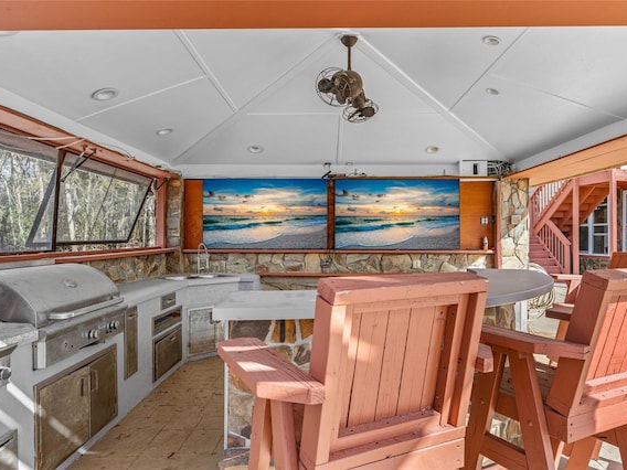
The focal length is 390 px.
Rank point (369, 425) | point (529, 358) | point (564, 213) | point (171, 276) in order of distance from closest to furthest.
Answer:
point (369, 425)
point (529, 358)
point (171, 276)
point (564, 213)

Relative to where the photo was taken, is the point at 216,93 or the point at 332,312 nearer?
the point at 332,312

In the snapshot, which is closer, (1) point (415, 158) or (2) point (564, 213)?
(1) point (415, 158)

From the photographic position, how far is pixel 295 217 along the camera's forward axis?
5.64 m

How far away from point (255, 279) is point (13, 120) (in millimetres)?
3080

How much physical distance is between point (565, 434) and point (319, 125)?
13.6ft

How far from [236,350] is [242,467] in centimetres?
122

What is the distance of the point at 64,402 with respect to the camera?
2289 mm

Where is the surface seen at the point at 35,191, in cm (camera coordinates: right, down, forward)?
(-215, -34, 311)

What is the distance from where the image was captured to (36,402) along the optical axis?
207 cm

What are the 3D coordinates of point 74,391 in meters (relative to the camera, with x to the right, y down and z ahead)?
(-1.42, 0.93, 2.38)

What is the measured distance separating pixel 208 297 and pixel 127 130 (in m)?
1.97

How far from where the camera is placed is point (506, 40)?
2.83m

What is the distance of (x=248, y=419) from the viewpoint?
2.16 metres

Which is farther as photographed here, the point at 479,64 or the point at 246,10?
the point at 479,64

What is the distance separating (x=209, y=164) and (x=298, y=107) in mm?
1742

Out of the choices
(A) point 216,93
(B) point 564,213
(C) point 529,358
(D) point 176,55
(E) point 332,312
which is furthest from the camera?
(B) point 564,213

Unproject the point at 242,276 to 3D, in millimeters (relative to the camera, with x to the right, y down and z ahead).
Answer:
(-911, 532, 5086)

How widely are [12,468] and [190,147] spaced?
153 inches

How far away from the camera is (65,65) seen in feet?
8.85

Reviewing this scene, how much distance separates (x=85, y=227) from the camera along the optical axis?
12.6ft

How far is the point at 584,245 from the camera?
989 cm

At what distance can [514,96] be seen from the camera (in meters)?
3.61
